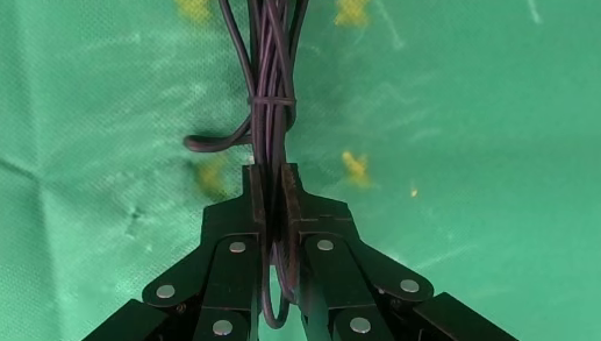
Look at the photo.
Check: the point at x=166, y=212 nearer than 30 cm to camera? yes
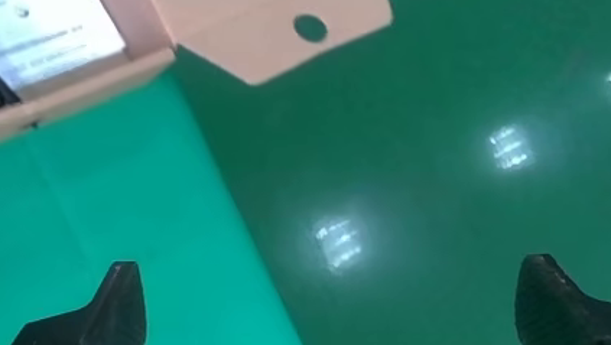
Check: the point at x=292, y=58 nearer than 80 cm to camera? yes
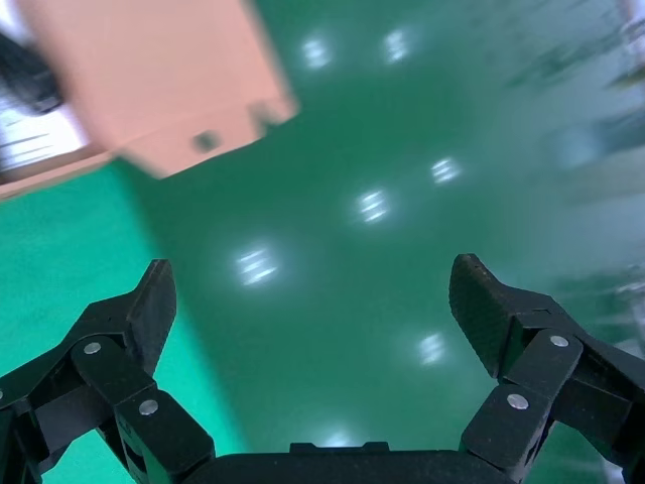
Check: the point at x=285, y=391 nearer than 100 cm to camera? yes
